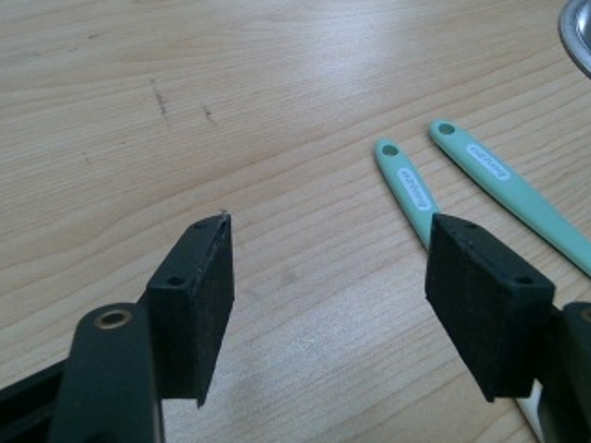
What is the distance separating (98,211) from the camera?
177 millimetres

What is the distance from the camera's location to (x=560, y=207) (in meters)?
0.185

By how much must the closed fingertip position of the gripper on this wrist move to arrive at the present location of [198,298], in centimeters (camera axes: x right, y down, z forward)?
(-2.6, 0.7, -4.0)

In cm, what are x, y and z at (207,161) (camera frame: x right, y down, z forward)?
(-4.2, -2.9, 19.3)

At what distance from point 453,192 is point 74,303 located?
0.556 ft

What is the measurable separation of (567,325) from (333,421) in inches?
3.64

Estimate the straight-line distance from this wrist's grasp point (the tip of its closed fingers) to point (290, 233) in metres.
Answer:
0.061

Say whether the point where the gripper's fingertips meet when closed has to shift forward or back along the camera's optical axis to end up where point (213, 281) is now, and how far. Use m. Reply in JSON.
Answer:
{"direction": "back", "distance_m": 0.028}

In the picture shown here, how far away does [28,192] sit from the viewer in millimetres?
181

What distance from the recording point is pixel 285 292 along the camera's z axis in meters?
0.160

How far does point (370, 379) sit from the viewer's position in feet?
0.471

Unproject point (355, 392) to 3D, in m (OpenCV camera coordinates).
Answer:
(0.021, 0.060, 0.141)

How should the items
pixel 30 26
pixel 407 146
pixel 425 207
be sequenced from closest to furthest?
pixel 425 207 < pixel 407 146 < pixel 30 26

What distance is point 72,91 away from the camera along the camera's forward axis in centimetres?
21.7

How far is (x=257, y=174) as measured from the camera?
0.190 metres

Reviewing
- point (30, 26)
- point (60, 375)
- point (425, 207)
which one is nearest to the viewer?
point (60, 375)

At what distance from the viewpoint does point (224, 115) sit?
21.0cm

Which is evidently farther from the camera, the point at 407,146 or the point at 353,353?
the point at 407,146

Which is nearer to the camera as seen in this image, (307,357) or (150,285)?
(150,285)

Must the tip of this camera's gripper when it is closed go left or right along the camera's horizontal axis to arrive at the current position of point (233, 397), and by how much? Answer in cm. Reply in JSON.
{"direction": "left", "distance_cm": 3.0}

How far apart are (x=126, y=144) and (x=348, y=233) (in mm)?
117

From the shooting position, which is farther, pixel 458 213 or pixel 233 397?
pixel 458 213

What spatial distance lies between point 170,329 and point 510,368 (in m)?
0.063

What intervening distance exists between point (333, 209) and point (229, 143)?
0.063 metres

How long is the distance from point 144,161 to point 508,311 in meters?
0.170

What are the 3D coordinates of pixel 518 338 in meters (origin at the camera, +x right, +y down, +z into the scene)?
(0.040, 0.021, 0.073)

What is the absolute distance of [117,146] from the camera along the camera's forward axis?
19.7cm
